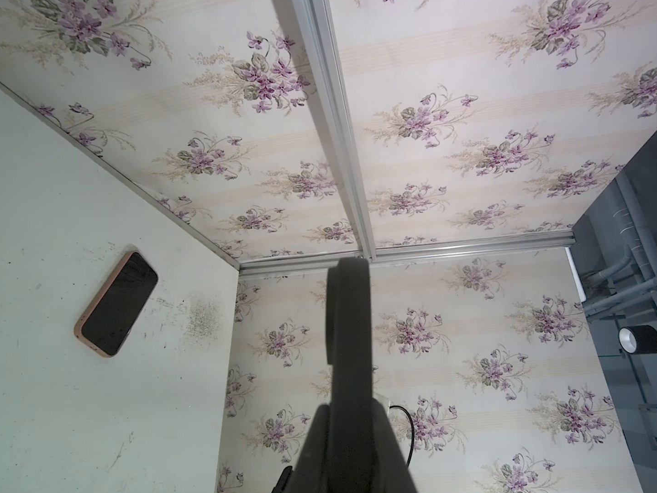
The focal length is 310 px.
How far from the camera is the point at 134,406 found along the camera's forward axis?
20.82 inches

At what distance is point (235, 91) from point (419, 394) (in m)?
0.749

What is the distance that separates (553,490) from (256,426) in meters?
0.713

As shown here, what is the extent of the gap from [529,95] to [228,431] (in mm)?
970

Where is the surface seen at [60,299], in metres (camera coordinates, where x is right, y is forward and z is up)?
(-0.348, 0.430, -0.065)

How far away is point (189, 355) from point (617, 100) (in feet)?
2.946

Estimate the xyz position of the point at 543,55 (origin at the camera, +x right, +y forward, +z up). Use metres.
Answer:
(0.302, 0.406, 0.249)

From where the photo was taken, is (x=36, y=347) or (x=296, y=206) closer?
(x=36, y=347)

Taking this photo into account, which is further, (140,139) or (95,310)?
(140,139)

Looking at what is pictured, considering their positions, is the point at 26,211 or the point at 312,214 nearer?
the point at 26,211

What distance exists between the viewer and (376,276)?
907mm

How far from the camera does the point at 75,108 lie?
0.451m

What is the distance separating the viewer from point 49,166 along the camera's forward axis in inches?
16.93

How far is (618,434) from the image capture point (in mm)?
656

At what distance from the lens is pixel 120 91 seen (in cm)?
44.0

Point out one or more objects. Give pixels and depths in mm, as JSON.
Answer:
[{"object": "pink-cased handset", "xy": [117, 303], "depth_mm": 503}]

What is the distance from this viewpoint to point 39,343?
1.319ft

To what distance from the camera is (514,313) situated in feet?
2.602
